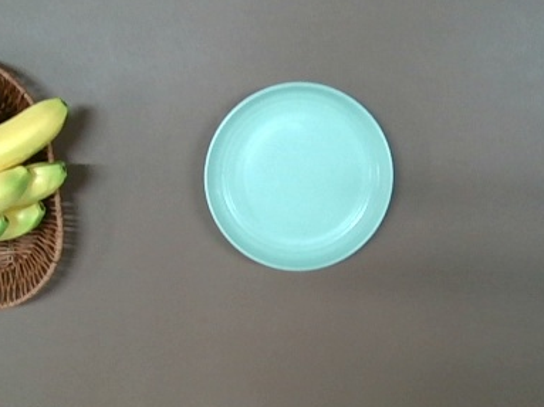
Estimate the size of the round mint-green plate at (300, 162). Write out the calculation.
Physical size ~ 19.8 cm
Edge pixels: (298, 82), (298, 270)
Size in the image = 270 - 82 = 188 px
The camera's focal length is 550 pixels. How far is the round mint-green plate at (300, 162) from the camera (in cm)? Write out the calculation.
Depth = focal length * physical size / size in the image = 550 * 19.8 / 188 = 57.9 cm
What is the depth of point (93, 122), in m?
0.596
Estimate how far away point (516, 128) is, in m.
0.584
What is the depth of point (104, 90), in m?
0.588
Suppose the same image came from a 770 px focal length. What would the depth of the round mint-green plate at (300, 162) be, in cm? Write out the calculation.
Depth = focal length * physical size / size in the image = 770 * 19.8 / 188 = 81.1 cm
